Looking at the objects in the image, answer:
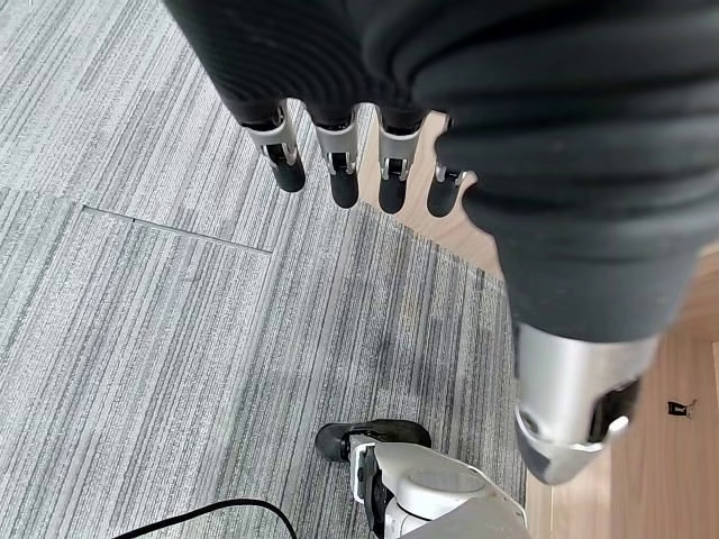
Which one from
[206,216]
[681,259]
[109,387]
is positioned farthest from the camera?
[206,216]

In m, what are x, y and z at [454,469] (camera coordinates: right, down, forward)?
(0.074, 0.153, 0.304)

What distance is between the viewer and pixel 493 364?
65.4cm

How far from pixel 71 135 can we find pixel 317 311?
523mm

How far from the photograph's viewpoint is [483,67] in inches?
1.87

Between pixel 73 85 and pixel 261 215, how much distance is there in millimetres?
412

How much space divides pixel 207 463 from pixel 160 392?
0.13m

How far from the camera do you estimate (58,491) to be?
0.49 metres

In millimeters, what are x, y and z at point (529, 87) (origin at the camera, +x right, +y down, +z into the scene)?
(21, -26, 46)

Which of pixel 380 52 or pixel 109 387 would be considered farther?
pixel 109 387

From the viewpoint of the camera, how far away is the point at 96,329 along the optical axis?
54.1 cm

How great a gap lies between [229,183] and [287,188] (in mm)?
530

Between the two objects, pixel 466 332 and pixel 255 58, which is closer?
pixel 255 58

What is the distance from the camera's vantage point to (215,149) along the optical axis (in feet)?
2.14

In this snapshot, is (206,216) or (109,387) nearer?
(109,387)

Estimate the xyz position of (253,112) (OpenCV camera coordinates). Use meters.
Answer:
(-0.034, -0.053, 0.105)

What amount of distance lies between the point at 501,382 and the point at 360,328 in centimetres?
27.9

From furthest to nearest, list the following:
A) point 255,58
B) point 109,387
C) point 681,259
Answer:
point 109,387 → point 255,58 → point 681,259

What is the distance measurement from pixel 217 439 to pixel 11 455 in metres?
0.27

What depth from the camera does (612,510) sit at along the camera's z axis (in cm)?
54.0

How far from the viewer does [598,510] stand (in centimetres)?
53.8

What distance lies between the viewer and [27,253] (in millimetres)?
550

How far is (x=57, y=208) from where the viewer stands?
575 millimetres
